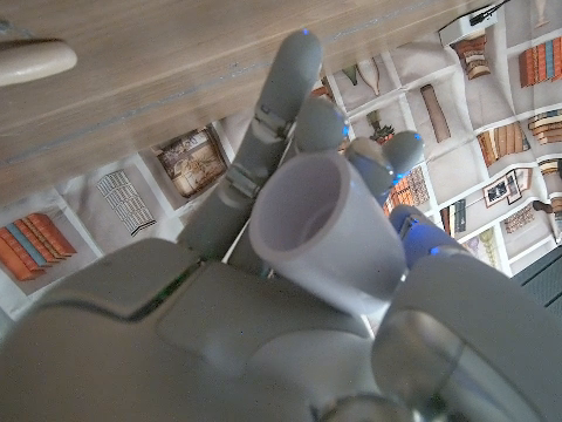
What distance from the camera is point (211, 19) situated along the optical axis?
24.2 centimetres

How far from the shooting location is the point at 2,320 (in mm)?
615

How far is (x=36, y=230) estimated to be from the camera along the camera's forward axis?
0.61m

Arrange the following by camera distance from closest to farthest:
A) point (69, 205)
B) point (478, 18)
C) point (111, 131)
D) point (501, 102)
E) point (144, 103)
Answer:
point (144, 103) < point (111, 131) < point (69, 205) < point (478, 18) < point (501, 102)

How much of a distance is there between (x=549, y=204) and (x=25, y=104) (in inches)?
52.89

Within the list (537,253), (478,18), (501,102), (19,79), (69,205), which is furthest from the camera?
(537,253)

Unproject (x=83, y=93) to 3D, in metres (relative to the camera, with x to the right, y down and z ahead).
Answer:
(-0.190, -0.105, 0.275)

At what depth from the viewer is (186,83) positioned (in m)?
0.36

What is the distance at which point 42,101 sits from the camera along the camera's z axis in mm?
260

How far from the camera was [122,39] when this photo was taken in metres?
0.22

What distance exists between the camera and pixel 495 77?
2.598 feet

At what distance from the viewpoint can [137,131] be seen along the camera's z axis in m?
0.47

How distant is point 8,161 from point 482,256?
1.17 metres

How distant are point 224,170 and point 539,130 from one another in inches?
41.06

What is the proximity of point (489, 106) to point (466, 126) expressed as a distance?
0.348 ft

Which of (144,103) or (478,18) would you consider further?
(478,18)

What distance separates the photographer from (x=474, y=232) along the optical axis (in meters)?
0.83

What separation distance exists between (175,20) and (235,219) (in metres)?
0.20

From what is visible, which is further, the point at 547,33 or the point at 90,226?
the point at 547,33

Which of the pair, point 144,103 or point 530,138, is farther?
point 530,138

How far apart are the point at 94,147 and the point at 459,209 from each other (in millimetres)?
959

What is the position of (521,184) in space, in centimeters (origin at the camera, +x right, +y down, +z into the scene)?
(84.1, -8.5, 83.9)

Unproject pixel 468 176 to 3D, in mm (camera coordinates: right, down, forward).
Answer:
(612, -103, 797)
